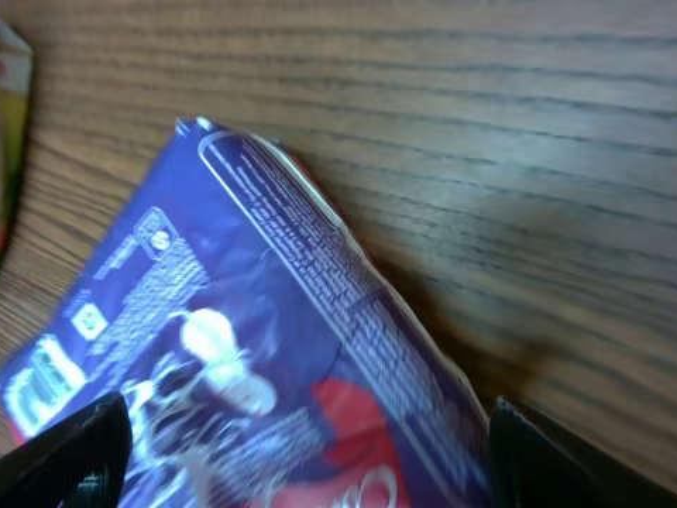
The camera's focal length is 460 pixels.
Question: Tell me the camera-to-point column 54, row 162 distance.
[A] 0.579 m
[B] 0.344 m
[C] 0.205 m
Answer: [C] 0.205 m

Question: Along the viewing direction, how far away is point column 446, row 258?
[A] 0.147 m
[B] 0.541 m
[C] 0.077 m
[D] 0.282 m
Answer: [A] 0.147 m

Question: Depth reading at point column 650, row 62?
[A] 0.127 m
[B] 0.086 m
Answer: [A] 0.127 m

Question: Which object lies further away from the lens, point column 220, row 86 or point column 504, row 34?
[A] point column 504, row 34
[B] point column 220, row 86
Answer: [B] point column 220, row 86

